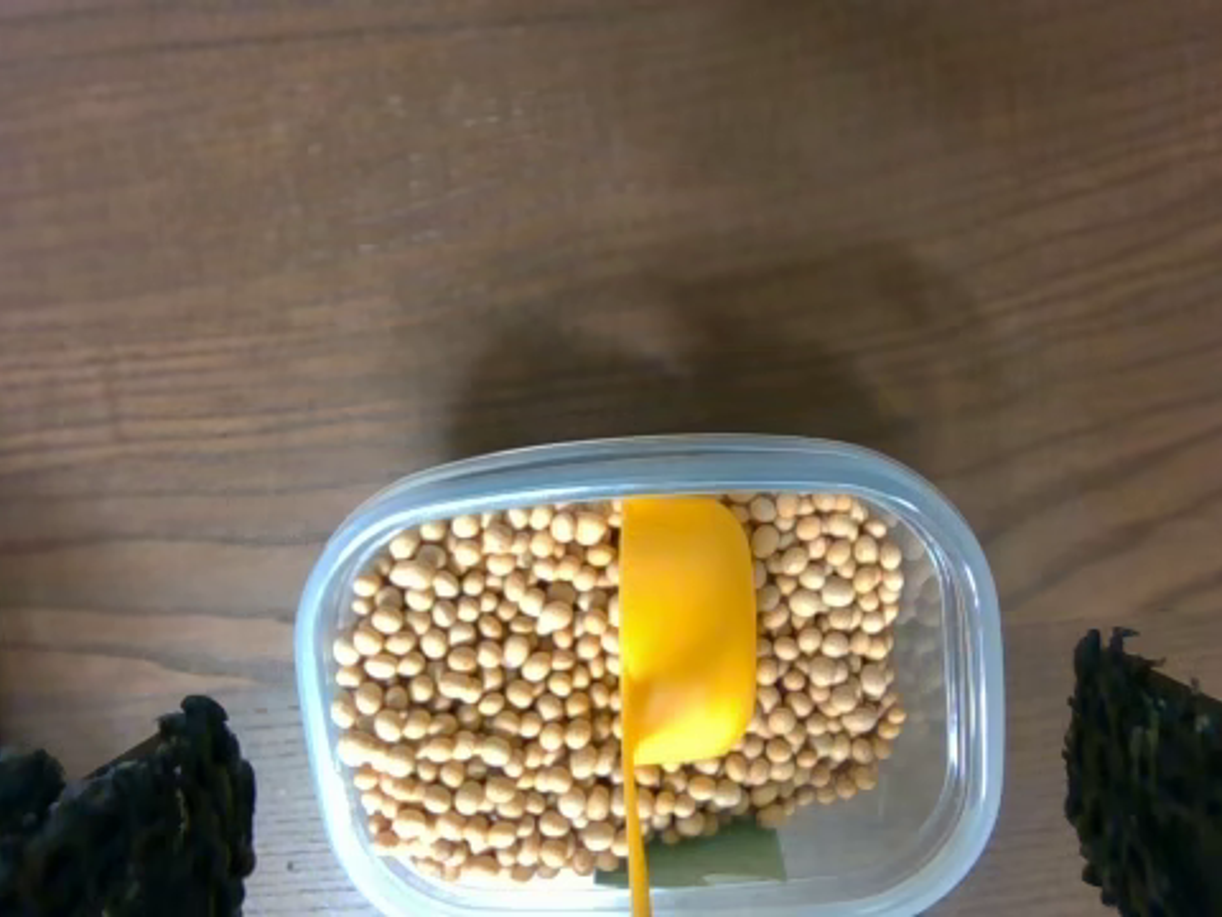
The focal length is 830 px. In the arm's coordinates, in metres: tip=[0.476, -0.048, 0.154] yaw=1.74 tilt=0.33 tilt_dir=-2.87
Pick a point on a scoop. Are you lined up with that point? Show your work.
Scoop: pixel (688, 625)
Spot straight below the gripper: (643, 559)
Error right in the picture ~ 0.011 m
Error up in the picture ~ -0.015 m
Picture right, in the arm's axes = (cos(yaw), sin(yaw)) = (cos(1.74), sin(1.74)) = (-0.168, 0.986)
Picture up, in the arm's axes = (-sin(yaw), cos(yaw)) = (-0.986, -0.168)
Move = error right * picture right + error up * picture up = 0.011 * (-0.168, 0.986) + (-0.015) * (-0.986, -0.168) = (0.013, 0.013) m
New position = tip + move = (0.476, -0.048) + (0.013, 0.013) = (0.489, -0.035) m
Distance to move = sqrt(0.013**2 + 0.013**2) = 0.018 m
Lined up (within 0.02 m)? 0.018 < 0.02, so yes
